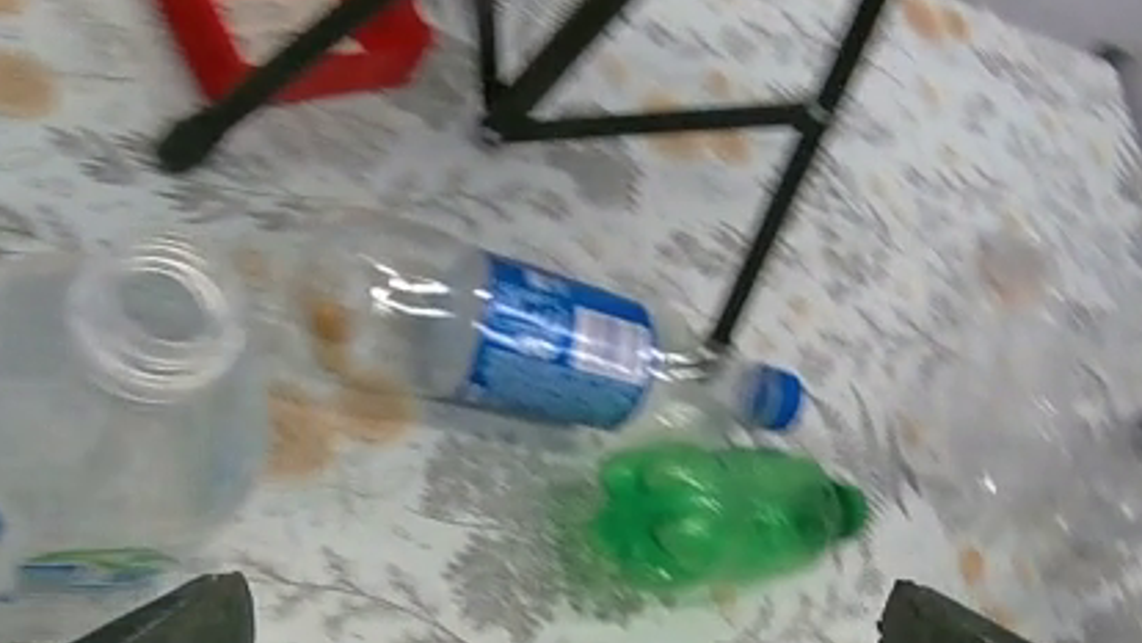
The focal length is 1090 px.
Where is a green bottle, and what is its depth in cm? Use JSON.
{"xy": [693, 517], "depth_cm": 41.8}
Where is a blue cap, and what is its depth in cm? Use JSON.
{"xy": [773, 396], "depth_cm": 49.3}
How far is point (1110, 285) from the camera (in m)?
0.78
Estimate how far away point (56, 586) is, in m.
0.26
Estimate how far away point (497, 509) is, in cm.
44.9
